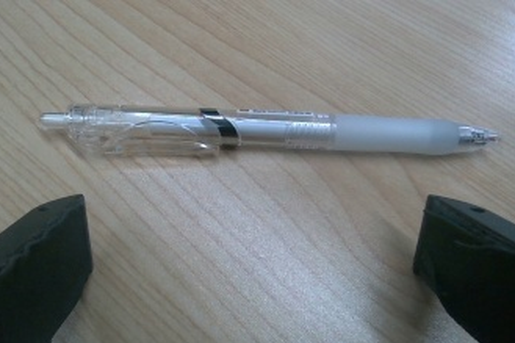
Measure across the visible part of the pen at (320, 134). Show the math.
Actual size ~ 14.9 cm
Opposite edges: (42, 128), (496, 138)
Apparent size = sqrt((496 - 42)**2 + (138 - 128)**2) = 454 px
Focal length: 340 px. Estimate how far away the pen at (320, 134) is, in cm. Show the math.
Depth = focal length * actual size / apparent size = 340 * 14.9 / 454 = 11.2 cm
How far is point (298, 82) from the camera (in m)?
0.129
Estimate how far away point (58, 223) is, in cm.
7.0
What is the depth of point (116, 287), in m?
0.095
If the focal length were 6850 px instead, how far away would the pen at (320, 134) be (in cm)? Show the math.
Depth = focal length * actual size / apparent size = 6850 * 14.9 / 454 = 224.8 cm
